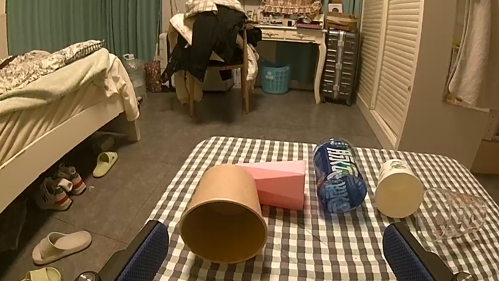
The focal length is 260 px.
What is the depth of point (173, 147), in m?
1.532
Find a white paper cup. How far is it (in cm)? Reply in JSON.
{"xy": [398, 194], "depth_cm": 32.2}
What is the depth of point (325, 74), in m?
2.318
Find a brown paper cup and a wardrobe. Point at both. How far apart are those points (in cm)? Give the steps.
Brown paper cup: pixel (221, 223), depth ≈ 30.0 cm
Wardrobe: pixel (391, 2), depth ≈ 157.2 cm
Difference across the image ≈ 148.8 cm
Depth difference = 157.2 - 30.0 = 127.2 cm
Distance = √(difference across the image² + depth difference²) = √(148.8² + 127.2²) = 195.8 cm
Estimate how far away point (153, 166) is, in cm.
132.8
